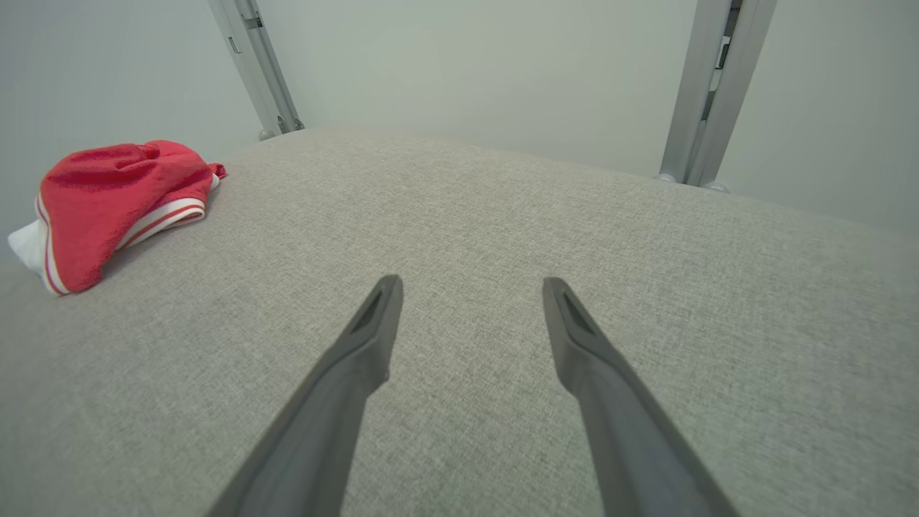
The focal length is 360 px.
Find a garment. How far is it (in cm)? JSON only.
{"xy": [107, 194], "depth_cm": 25.5}
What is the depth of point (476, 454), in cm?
12.4
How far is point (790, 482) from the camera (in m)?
0.104
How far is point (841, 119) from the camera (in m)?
0.380
